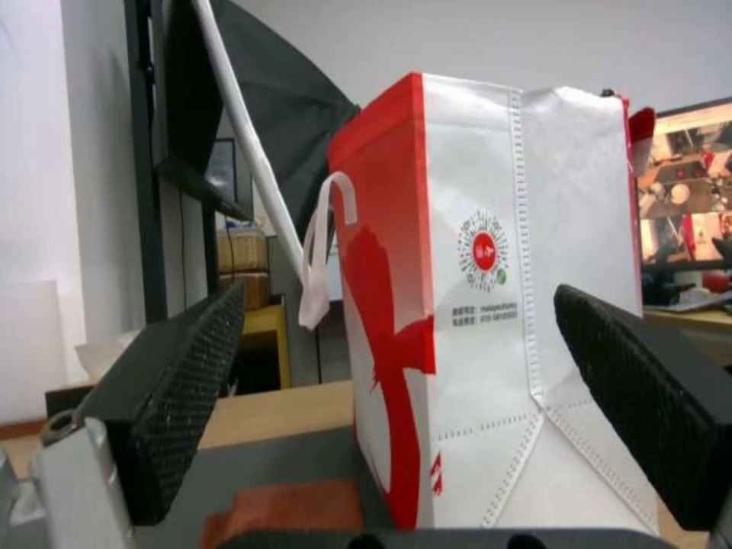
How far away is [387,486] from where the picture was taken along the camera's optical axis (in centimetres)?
36.1

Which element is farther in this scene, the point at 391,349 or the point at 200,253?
the point at 200,253

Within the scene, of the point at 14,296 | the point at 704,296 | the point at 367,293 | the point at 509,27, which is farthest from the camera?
the point at 509,27

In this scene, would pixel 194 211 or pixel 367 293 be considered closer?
pixel 367 293

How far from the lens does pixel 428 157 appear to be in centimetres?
26.7

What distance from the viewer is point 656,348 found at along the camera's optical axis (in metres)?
0.088

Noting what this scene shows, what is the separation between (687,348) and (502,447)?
22.1 cm

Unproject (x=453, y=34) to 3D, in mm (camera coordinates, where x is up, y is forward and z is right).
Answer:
(1436, 2907, 675)

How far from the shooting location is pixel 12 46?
795mm

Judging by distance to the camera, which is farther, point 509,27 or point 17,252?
point 509,27

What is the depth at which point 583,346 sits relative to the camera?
11.1cm

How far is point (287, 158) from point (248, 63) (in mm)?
209

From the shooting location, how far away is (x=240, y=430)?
674mm

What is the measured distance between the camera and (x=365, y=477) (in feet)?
1.554

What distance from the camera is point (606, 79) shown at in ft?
9.625

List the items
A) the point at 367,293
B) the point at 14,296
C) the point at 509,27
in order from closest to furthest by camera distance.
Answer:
the point at 367,293 → the point at 14,296 → the point at 509,27

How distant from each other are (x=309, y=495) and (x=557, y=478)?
250 millimetres

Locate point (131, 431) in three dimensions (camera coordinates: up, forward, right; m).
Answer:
(-0.021, 0.066, -0.042)

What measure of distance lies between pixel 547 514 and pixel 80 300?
96.3 cm

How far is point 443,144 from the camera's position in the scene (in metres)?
0.272

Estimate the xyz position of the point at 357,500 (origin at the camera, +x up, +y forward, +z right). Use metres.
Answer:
(-0.182, 0.404, -0.010)

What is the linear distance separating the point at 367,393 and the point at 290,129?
33.09 inches

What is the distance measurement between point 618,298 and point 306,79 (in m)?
1.022
